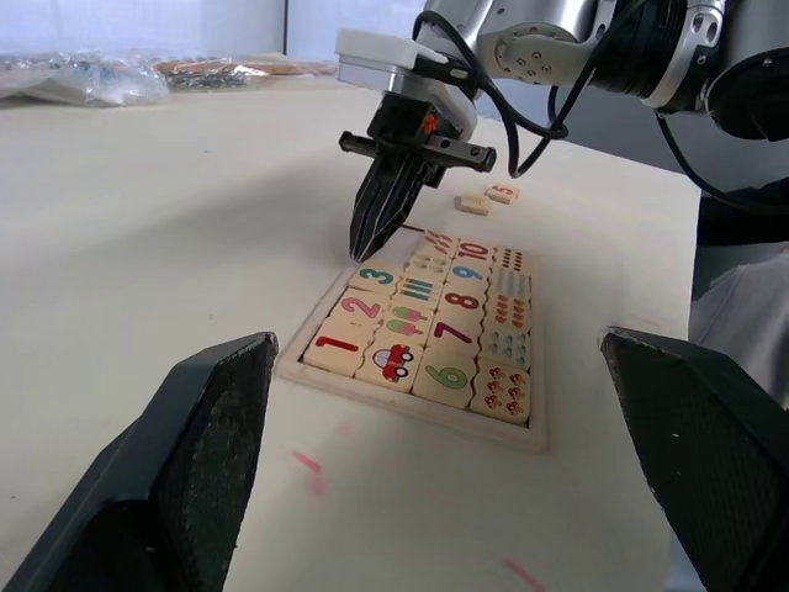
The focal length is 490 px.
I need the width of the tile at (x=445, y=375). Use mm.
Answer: The tile at (x=445, y=375): about 28 millimetres.
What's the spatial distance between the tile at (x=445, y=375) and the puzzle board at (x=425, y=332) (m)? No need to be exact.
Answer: I'd say 0.04 metres.
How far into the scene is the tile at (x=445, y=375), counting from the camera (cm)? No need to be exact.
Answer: Somewhere near 26 centimetres.
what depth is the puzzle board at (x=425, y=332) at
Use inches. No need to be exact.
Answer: Its depth is about 11 inches.
